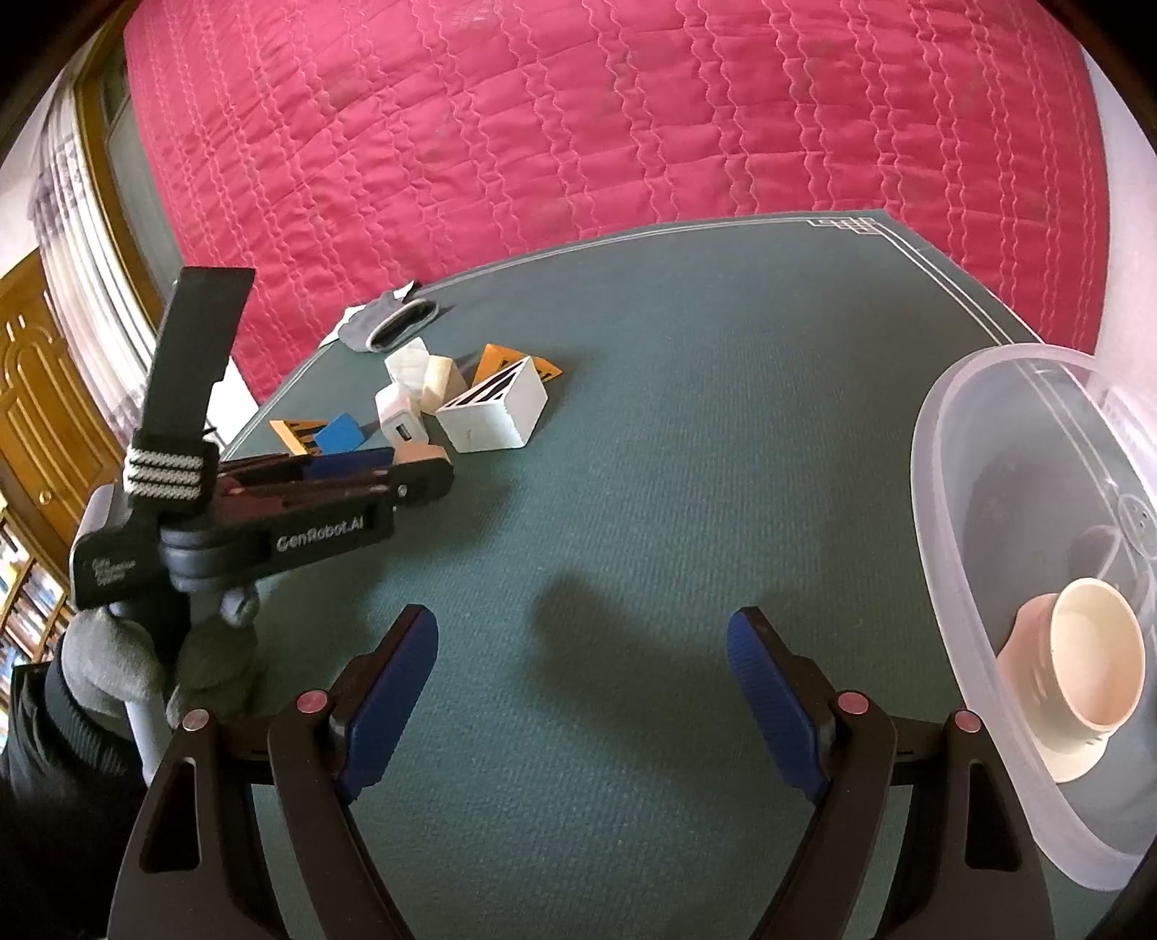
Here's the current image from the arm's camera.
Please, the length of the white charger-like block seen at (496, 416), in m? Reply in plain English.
From one end to the other, the white charger-like block seen at (496, 416) is roughly 0.058m.
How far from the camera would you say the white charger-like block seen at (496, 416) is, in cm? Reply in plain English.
From the lens, the white charger-like block seen at (496, 416) is about 21.2cm away.
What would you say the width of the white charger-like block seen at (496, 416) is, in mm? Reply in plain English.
From the image, the width of the white charger-like block seen at (496, 416) is estimated at 37mm.
